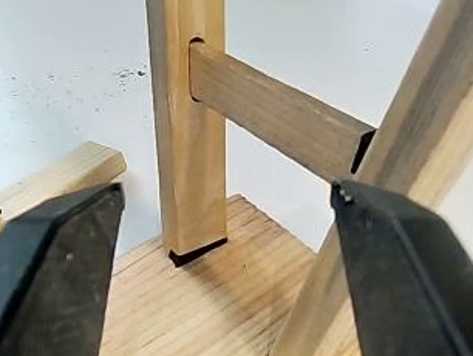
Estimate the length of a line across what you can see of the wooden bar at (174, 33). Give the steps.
Real size ~ 3.5 cm
Edges: (148, 34), (223, 33)
Size in pixels = sqrt((223 - 148)**2 + (34 - 33)**2) = 75 px
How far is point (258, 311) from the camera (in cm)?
23.7
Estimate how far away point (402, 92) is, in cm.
12.0
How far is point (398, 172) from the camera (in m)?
0.125
